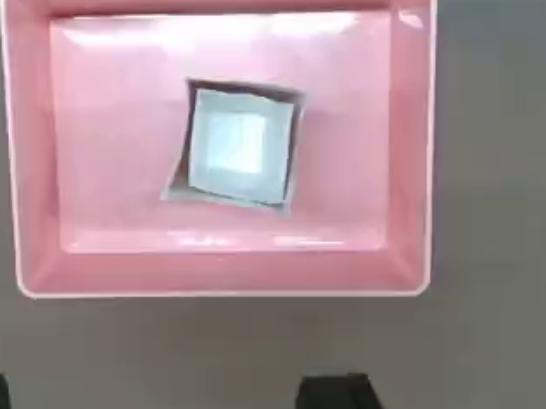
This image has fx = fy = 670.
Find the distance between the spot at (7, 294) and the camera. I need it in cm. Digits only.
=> 61.5
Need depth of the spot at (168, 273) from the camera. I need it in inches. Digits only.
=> 22.0
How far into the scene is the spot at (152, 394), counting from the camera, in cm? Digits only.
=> 64.2
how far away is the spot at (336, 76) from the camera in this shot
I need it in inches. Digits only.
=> 23.4
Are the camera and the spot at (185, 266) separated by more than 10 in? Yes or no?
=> Yes.
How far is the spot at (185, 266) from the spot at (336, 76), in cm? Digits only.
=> 21.2
